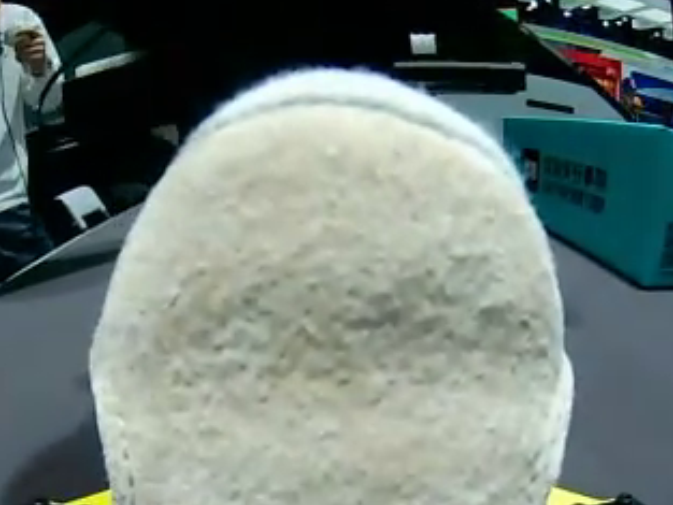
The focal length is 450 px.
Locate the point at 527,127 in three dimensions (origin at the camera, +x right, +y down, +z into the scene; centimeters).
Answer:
(25.5, -17.4, 56.2)

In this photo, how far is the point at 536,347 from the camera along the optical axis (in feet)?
0.177

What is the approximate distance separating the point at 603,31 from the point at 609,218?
5.938 metres

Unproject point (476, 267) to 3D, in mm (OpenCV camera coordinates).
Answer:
(16, 1, 52)

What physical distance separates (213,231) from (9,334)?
0.328m

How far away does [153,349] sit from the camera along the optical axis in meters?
0.052

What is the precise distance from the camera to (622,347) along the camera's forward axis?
236 mm

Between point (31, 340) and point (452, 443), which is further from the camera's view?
point (31, 340)

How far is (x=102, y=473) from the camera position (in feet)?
0.482

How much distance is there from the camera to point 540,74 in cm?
243.3

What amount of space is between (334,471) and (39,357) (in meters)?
0.272

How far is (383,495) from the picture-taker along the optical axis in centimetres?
4.8

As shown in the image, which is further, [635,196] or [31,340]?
[635,196]

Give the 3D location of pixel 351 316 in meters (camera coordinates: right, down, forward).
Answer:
(0.002, 0.007, 0.050)

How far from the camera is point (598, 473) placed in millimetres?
139

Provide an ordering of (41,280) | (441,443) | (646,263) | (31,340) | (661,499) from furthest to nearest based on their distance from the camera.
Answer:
(41,280), (646,263), (31,340), (661,499), (441,443)

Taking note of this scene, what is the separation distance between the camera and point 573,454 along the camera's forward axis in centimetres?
15.2

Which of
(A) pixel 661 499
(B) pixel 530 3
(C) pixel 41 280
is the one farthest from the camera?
(B) pixel 530 3

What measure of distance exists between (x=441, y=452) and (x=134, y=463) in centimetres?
3.9

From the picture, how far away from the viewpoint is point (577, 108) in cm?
248.8

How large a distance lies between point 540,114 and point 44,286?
2.735m

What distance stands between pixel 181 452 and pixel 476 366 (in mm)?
38

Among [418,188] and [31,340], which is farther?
[31,340]
